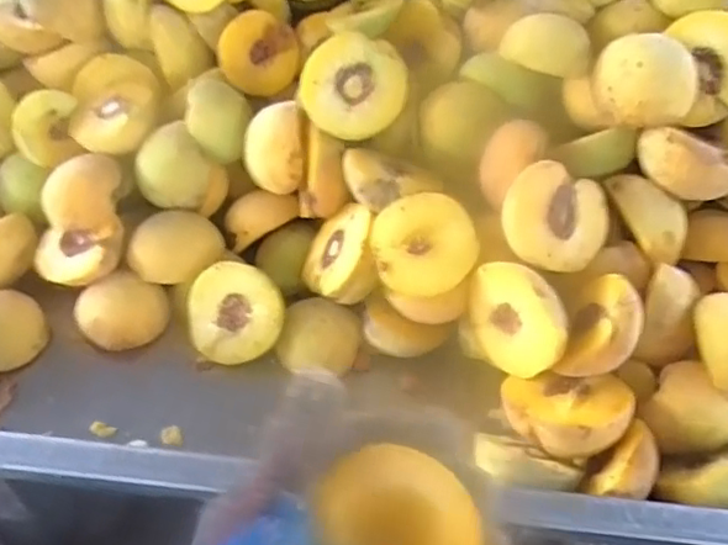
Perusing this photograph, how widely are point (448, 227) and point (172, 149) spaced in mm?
213

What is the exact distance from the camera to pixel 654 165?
47.5 centimetres

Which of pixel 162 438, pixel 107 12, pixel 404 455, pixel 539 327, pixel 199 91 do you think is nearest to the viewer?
pixel 404 455

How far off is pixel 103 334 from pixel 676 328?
37.7 cm

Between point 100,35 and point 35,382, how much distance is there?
28.6cm

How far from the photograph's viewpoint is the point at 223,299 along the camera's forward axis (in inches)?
19.95

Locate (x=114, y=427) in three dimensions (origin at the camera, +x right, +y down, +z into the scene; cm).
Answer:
(-16.6, 10.3, 48.2)

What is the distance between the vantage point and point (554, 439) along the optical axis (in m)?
0.410

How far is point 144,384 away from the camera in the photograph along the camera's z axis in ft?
1.694

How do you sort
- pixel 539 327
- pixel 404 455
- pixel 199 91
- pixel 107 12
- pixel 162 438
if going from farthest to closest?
pixel 107 12 → pixel 199 91 → pixel 162 438 → pixel 539 327 → pixel 404 455

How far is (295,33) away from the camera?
58.7 cm

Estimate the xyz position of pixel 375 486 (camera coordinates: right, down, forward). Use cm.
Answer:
(0.5, 8.8, 29.7)

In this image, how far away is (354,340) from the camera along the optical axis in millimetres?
514

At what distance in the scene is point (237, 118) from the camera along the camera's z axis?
540 millimetres

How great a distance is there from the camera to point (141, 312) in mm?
517

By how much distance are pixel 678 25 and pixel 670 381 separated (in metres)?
0.236

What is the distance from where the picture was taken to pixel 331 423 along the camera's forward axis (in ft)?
0.948

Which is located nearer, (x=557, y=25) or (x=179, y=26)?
(x=557, y=25)

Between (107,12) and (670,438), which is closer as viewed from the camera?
(670,438)

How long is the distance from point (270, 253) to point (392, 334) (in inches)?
4.53

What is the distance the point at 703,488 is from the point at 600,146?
0.220 meters

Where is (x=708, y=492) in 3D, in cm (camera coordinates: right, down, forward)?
(19.4, 12.4, 40.7)

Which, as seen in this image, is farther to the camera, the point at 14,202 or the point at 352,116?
the point at 14,202
